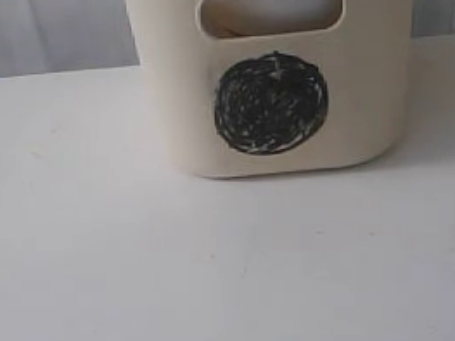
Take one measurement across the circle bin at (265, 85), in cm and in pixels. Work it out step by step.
Physical size ≈ 15.5 cm
Edges: (134, 34), (409, 34)
Size in pixels = 409 - 134 = 275 px
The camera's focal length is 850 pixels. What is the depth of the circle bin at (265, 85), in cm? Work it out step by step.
Distance from the camera = focal length × physical size / size in pixels = 850 × 15.5 / 275 = 47.9 cm
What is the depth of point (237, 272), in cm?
44.7
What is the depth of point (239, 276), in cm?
44.4
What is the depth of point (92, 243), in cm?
48.6
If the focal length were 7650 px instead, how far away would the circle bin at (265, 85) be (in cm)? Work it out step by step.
Distance from the camera = focal length × physical size / size in pixels = 7650 × 15.5 / 275 = 431.2 cm
